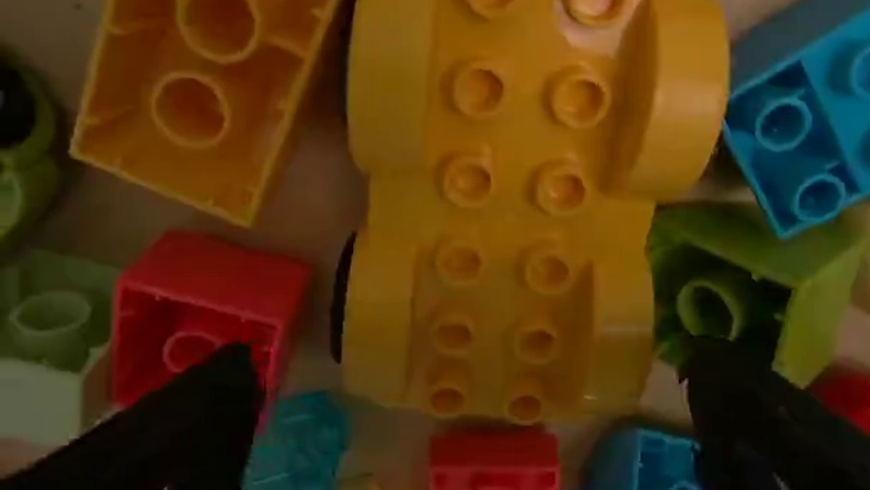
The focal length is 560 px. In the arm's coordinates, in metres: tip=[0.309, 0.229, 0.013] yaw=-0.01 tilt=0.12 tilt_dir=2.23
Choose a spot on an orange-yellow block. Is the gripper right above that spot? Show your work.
Orange-yellow block: at (231, 9)
Spot straight below the gripper: (477, 340)
Offset right in the image ≈ -0.041 m
Offset up in the image ≈ 0.058 m
Image right, in the arm's axes = (cos(yaw), sin(yaw)) = (cos(-0.01), sin(-0.01)) = (1.000, -0.010)
Image up, in the arm's axes = (-sin(yaw), cos(yaw)) = (0.010, 1.000)
Move = offset right · image right + offset up · image up = -0.041 · (1.000, -0.010) + 0.058 · (0.010, 1.000) = (-0.040, 0.058) m
Goal = tip + move = (0.309, 0.229) + (-0.040, 0.058) = (0.269, 0.287) m
Distance to move = √((-0.040)² + 0.058²) = 0.070 m
Lined up (within 0.02 m)? 0.070 ≥ 0.02, so no
